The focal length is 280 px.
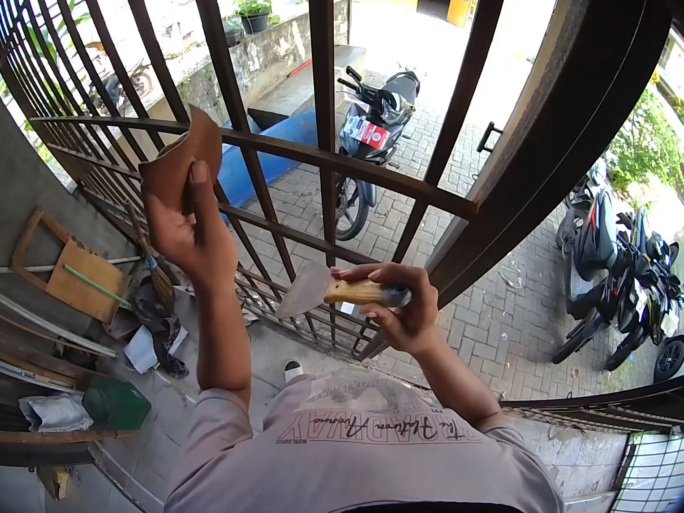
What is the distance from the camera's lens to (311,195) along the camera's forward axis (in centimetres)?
217.3

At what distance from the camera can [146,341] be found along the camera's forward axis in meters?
1.21

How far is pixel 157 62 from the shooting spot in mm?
218

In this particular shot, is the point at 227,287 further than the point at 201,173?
Yes

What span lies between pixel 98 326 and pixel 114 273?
372mm

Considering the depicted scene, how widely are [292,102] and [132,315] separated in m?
2.11

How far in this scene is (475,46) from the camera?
12.7cm

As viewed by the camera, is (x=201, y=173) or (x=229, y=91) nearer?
(x=201, y=173)

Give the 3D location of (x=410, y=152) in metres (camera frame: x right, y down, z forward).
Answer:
(0.684, -1.026, 2.529)

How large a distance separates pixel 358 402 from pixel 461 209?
26.1 cm

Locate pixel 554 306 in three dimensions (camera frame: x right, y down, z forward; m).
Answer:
(1.826, 0.415, 1.818)

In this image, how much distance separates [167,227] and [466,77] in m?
0.26

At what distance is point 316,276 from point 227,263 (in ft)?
0.46

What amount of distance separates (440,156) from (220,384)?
0.41 meters

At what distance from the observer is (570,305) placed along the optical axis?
1.55 m

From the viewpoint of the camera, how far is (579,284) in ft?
5.25

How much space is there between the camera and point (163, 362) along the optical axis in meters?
1.25

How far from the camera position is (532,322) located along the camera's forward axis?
1731 millimetres

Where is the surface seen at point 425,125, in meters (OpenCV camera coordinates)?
(0.995, -1.546, 2.888)

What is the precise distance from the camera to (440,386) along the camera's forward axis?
0.35 meters
